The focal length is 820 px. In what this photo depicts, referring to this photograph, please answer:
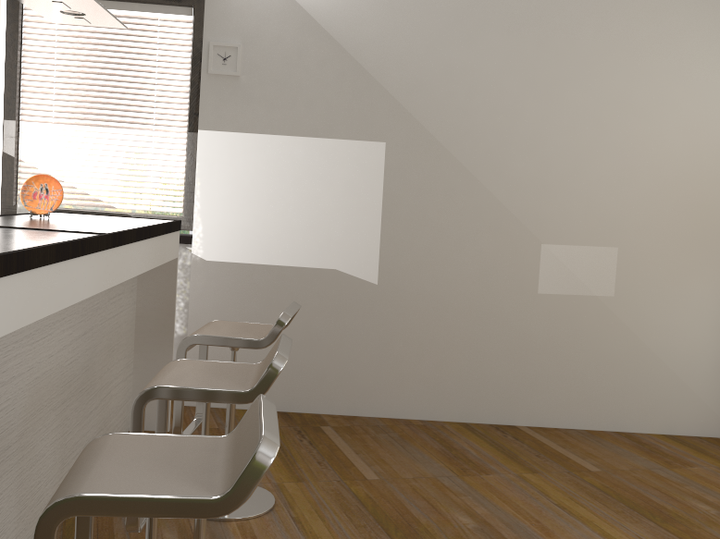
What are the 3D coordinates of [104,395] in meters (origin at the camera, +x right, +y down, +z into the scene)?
(-1.17, 0.58, 3.74)

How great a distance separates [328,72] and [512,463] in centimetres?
242

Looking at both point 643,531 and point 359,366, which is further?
point 359,366

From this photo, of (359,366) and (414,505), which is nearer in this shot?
(414,505)

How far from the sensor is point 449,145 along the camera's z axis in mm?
4843

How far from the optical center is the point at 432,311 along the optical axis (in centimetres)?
493

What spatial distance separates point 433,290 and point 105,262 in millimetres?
2488

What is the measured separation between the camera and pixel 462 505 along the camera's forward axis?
3.62 m

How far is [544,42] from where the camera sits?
4816mm

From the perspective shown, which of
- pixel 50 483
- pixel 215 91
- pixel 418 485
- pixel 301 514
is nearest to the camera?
pixel 50 483

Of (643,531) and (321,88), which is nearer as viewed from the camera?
(643,531)

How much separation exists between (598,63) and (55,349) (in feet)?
11.4

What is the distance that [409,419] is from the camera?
4.98m

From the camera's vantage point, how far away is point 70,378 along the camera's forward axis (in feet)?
10.5

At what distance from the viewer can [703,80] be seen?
16.0 ft

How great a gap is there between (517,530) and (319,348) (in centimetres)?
187

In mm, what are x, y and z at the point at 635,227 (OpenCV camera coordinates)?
(1650, -249, 4945)

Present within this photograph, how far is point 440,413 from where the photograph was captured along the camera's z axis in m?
4.99

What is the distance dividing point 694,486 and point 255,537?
2.30 meters

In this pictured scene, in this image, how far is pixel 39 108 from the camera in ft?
16.4

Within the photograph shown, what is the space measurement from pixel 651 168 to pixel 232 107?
8.22 feet

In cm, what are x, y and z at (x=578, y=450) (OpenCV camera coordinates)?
(122, 101, 459)

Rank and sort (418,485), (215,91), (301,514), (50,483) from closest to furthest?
(50,483) < (301,514) < (418,485) < (215,91)
